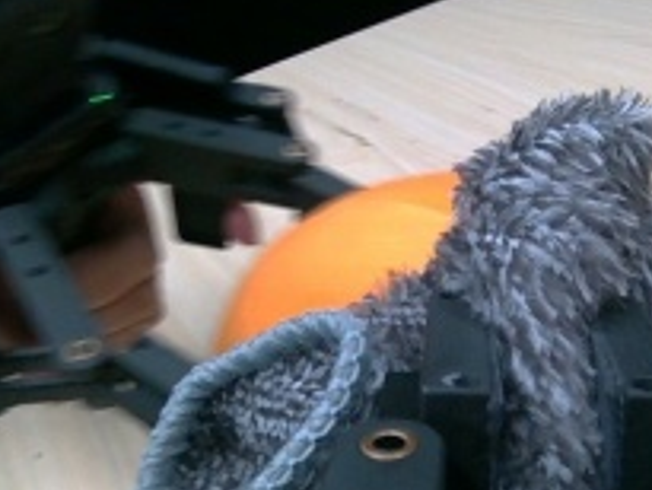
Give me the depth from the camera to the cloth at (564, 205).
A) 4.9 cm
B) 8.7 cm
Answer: B
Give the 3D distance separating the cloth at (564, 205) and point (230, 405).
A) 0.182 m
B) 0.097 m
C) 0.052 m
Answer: C
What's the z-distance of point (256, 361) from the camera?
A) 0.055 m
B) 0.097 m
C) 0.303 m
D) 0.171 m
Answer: B
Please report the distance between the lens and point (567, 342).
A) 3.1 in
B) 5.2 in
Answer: A
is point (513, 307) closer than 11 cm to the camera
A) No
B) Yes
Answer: B
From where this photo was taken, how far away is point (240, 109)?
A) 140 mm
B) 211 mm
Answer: B
